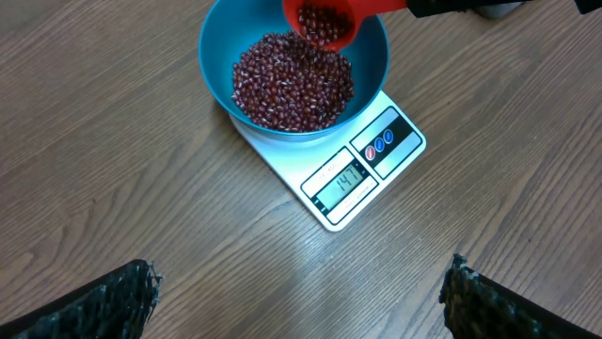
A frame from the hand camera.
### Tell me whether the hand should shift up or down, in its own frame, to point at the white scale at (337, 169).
It's down.

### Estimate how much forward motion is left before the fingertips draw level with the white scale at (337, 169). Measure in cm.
22.2 centimeters.

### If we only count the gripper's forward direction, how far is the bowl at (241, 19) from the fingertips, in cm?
Around 26.8 centimeters forward.

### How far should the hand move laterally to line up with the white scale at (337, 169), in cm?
Should be 3.7 centimeters to the right.

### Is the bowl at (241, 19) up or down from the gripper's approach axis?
Shift up.

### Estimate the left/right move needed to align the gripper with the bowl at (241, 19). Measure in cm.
I'd say 6.1 centimeters to the left.

